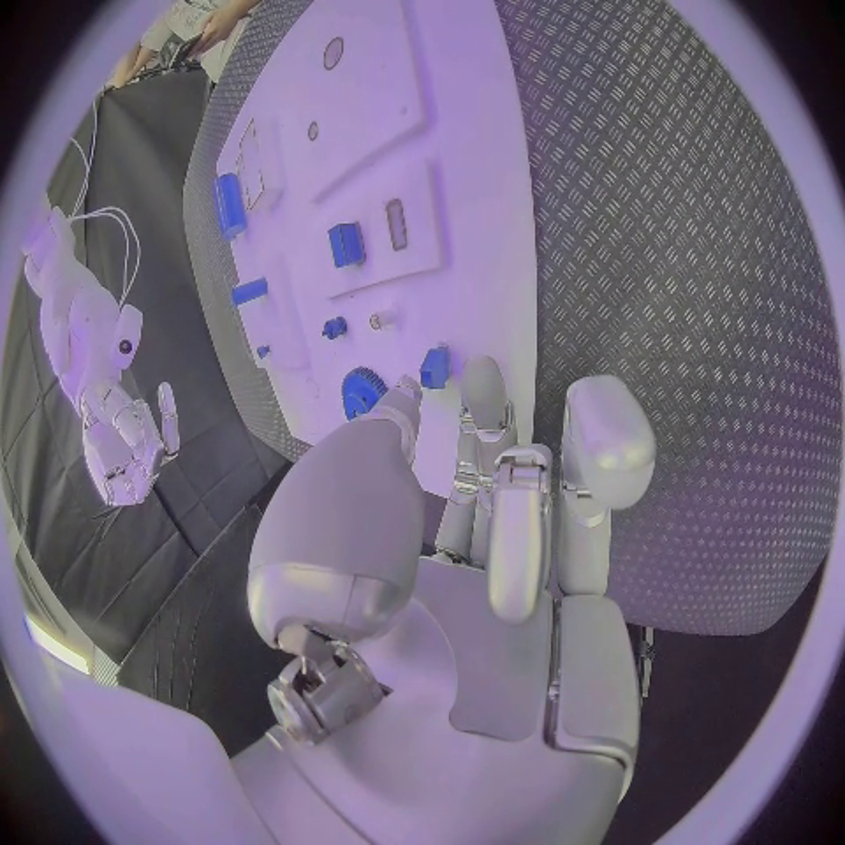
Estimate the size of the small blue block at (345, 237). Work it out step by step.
Physical span ≈ 2.3 cm
Edge pixels: (342, 223), (351, 265)
Apparent span = sqrt((351 - 342)^2 + (265 - 223)^2) = 43 px
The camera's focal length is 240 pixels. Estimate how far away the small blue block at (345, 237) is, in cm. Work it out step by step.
Distance from the camera = focal length * physical span / apparent span = 240 * 2.3 / 43 = 12.8 cm
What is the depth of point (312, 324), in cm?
20.7
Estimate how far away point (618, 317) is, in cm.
9.5
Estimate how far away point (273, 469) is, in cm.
111.8
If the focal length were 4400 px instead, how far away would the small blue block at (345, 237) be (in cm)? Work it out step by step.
Distance from the camera = focal length * physical span / apparent span = 4400 * 2.3 / 43 = 235.3 cm
